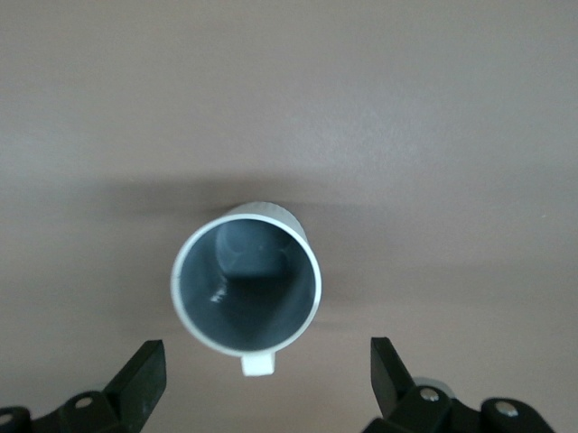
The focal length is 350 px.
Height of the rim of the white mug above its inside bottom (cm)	8.9
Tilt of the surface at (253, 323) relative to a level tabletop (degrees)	89
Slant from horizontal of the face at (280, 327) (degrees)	86
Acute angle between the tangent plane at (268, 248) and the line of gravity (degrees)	88
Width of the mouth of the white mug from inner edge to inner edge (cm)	7.1
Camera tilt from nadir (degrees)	9
